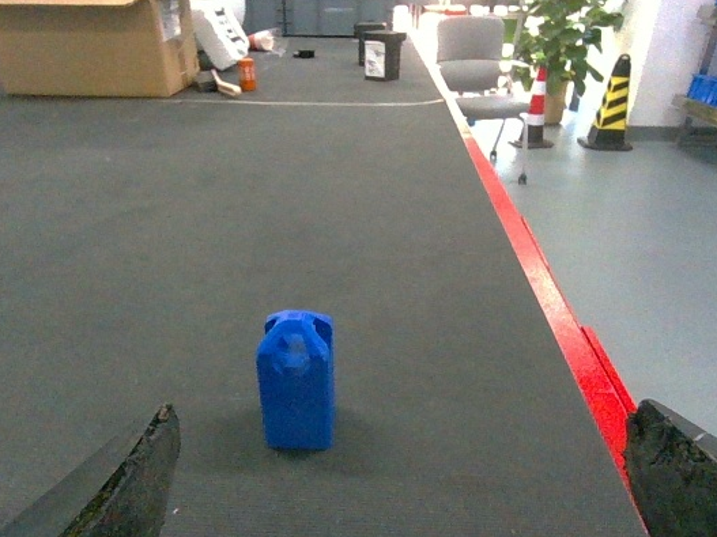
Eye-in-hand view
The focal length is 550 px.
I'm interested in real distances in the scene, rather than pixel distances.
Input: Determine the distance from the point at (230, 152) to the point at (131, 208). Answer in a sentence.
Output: I'd say 28.9cm.
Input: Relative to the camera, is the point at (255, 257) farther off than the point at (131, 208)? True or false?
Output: false
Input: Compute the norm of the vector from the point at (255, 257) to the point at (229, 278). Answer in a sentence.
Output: My estimate is 5.7cm.
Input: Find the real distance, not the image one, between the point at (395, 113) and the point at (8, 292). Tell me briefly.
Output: roughly 96.3cm
